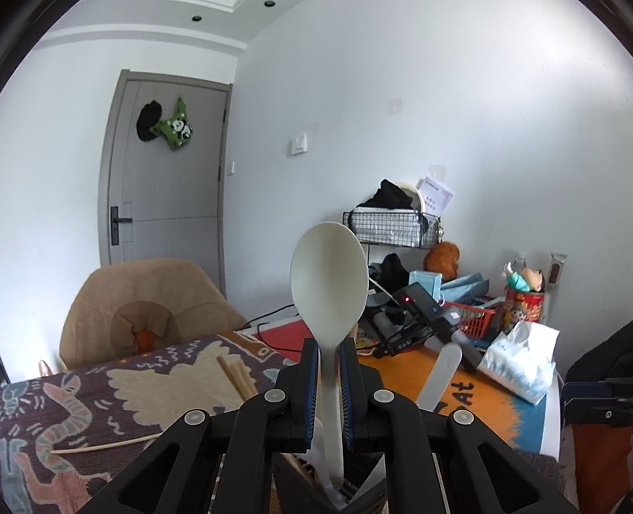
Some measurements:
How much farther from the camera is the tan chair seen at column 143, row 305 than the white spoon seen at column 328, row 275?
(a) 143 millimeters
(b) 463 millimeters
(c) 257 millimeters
b
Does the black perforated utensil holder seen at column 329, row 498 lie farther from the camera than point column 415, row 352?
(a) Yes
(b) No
b
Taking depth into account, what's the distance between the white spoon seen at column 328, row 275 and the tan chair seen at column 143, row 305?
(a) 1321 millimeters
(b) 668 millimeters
b
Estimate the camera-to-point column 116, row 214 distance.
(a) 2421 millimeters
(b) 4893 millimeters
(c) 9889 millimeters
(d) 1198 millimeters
d
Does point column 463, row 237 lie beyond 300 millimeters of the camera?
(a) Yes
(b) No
a
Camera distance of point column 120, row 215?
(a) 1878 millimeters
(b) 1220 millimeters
b
